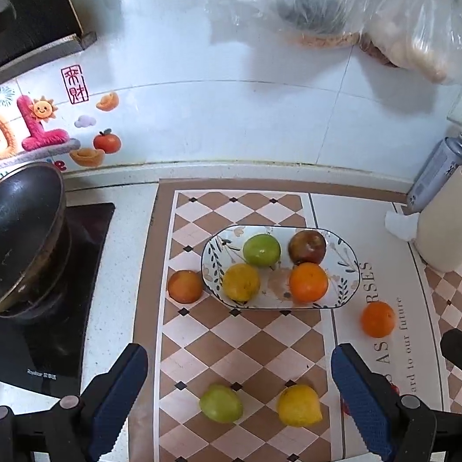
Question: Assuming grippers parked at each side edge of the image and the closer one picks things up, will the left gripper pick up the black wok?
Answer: Yes

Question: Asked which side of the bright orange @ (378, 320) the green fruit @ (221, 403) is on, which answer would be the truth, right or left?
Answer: Left

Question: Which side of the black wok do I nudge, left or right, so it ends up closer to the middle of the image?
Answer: Left

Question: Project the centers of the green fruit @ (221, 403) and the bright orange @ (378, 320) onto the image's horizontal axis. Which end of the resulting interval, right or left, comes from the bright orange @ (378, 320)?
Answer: Right

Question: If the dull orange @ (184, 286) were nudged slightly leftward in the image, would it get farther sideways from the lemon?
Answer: Yes

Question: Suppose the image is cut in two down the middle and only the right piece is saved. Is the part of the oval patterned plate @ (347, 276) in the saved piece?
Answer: Yes

